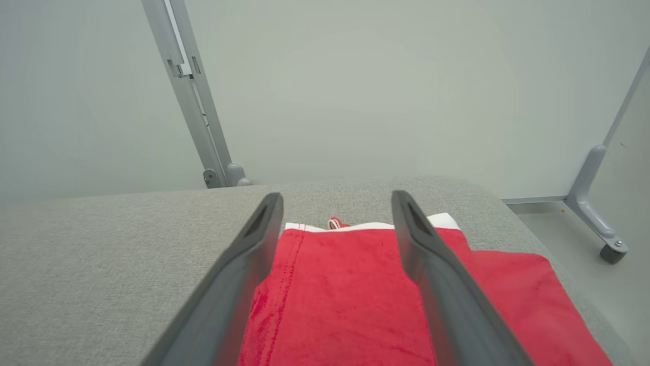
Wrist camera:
Question: Which is nearer in depth, the surface at (361,228) or the surface at (630,181)?
Answer: surface at (361,228)

Question: Ranking the surface at (521,95) and the surface at (443,216) by distance from the camera, which comes out farther?
Answer: surface at (521,95)

Question: quick q: the surface at (104,1) under 0.9 m from the cam?
Answer: yes

Question: Calculate the distance from the surface at (104,1) to the surface at (577,97). Use m. Round it.
Answer: 1.00

Question: Let me know whether the surface at (577,97) is farther from the camera than 1.5 m.
Answer: no

Question: Compute the depth of the surface at (617,119) in camera coordinates. Use m. Round it.
Answer: 0.61

Question: Kindly provide the distance between the surface at (617,119) and the surface at (361,228). Use m. Round it.
Answer: 0.78

